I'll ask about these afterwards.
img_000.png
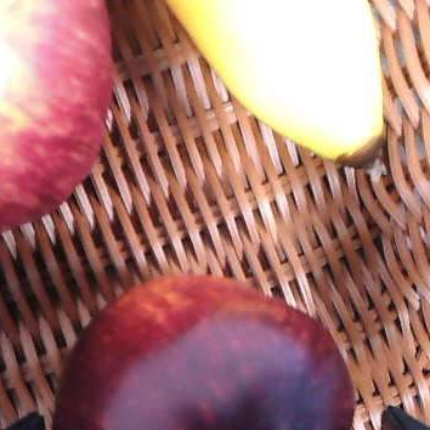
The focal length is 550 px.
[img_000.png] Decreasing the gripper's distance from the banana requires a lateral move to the right.
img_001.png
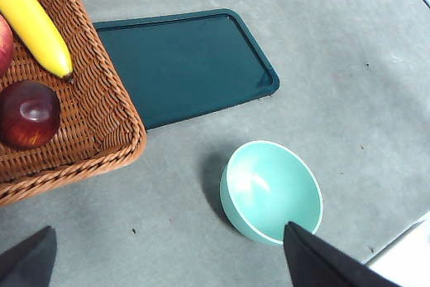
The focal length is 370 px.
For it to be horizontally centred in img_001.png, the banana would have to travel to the right.
